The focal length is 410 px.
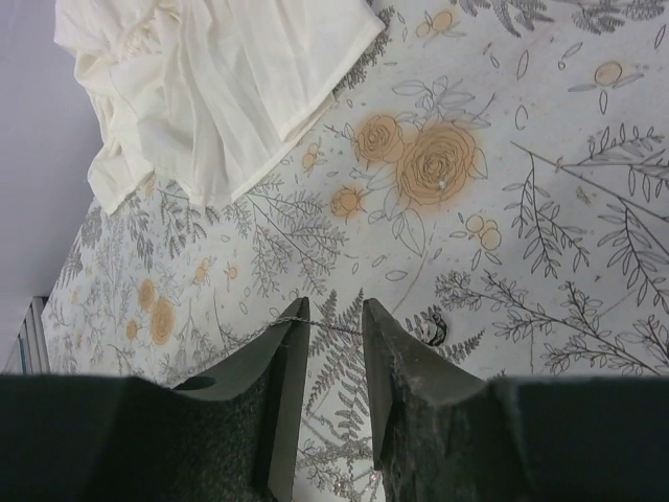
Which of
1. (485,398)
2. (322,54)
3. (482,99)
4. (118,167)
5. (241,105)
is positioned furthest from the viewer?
(118,167)

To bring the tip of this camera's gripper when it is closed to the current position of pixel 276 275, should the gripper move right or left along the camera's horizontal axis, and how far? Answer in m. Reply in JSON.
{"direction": "left", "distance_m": 0.039}

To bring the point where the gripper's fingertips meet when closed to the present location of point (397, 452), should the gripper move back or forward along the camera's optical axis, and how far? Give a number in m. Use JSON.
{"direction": "back", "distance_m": 0.079}

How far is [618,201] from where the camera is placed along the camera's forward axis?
14.9 cm

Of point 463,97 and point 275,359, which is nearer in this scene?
point 275,359

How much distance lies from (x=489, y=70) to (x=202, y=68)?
20.9 centimetres

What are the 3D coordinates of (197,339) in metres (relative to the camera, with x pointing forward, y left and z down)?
(0.307, 0.106, 0.063)

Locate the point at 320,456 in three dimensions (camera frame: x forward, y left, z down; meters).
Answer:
(0.218, 0.010, 0.107)

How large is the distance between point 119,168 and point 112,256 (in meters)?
0.093

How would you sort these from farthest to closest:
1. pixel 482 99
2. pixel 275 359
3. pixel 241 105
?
pixel 241 105, pixel 482 99, pixel 275 359

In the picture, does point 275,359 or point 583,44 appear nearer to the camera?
point 275,359

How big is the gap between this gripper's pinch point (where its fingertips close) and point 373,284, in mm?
66

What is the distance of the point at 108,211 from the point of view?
0.440 meters

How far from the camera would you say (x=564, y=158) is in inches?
6.39

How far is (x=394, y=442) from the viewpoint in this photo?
73mm

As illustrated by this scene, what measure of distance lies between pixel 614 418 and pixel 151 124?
36.7 centimetres

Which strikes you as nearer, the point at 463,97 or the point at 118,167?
the point at 463,97

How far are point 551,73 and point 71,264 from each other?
55.1 centimetres

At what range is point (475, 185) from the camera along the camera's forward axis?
185 millimetres

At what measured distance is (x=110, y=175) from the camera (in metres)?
0.424

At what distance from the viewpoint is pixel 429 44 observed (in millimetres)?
213

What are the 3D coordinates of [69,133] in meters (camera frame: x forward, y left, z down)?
(0.483, 0.321, -0.146)

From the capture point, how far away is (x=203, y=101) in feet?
0.994

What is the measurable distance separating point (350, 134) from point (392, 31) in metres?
0.061

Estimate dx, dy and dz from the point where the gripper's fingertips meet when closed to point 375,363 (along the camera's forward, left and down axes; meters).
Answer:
(-0.040, -0.011, 0.010)

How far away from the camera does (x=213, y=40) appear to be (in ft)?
0.961

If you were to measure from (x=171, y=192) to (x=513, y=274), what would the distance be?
12.02 inches
